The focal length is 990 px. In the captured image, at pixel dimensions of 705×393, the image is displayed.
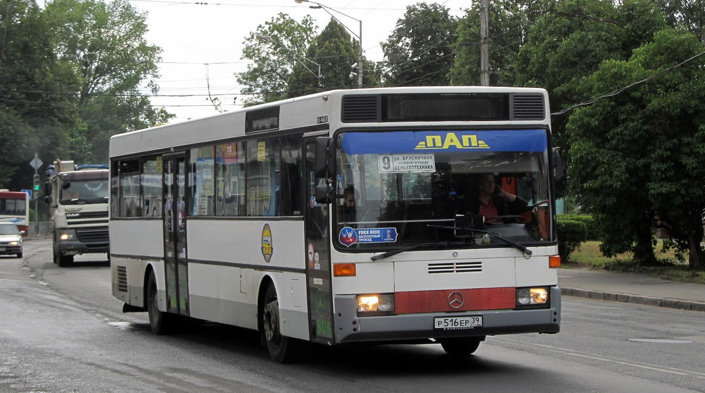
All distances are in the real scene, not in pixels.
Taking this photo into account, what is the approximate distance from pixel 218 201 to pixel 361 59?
29155 mm

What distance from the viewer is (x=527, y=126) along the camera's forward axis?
378 inches

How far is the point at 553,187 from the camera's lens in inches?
377

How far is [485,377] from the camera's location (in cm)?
929

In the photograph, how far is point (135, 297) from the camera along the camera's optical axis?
595 inches

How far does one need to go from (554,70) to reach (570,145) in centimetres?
238

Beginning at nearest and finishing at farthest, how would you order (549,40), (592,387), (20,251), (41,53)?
(592,387) → (549,40) → (20,251) → (41,53)

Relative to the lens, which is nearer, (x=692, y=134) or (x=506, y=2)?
(x=692, y=134)

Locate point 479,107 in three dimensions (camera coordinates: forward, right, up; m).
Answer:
(9.53, 1.22, 0.86)

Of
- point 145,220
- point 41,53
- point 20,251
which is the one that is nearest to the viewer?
point 145,220

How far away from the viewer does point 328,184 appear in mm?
8922

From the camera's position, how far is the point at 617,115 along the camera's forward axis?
2272 centimetres

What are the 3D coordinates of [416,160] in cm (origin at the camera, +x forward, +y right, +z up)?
(908, 59, 33)

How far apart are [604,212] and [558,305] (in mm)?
14847

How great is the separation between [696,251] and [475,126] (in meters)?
15.3

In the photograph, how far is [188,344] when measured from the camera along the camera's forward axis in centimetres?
1301

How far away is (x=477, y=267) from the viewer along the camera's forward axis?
9172 millimetres

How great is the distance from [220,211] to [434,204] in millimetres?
3683

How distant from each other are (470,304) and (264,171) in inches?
114

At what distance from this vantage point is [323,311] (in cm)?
930

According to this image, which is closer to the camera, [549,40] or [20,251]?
[549,40]

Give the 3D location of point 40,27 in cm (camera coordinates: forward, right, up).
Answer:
(7062, -2236, 1210)

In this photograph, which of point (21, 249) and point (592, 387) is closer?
point (592, 387)
